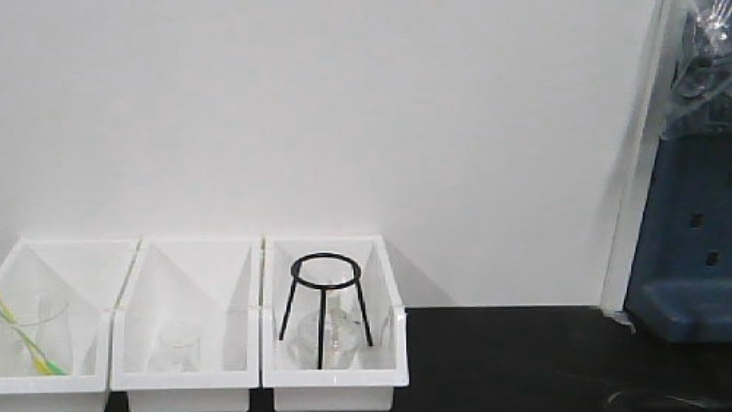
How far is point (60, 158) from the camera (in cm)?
88.7
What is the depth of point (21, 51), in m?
0.84
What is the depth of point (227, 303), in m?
0.96
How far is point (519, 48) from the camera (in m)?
0.85
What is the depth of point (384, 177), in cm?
91.1
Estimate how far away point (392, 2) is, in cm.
82.4
